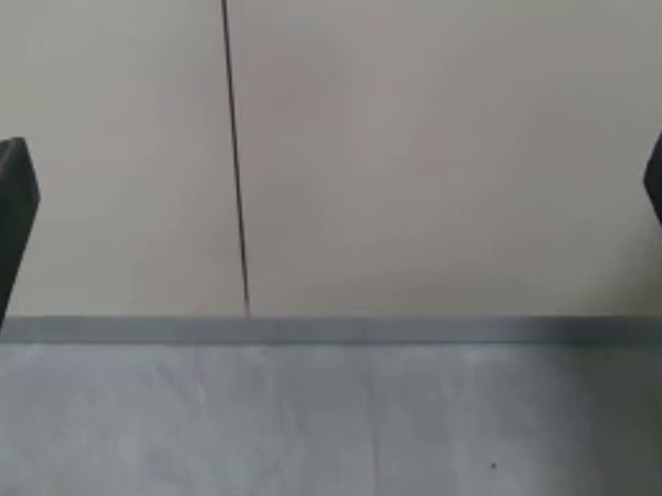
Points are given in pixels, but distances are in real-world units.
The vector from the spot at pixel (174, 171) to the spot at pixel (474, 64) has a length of 10.2in.
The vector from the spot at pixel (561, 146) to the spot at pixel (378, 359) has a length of 14.2in.
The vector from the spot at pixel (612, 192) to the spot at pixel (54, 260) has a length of 19.8in.
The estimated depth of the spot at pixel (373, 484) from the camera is 33.1in.
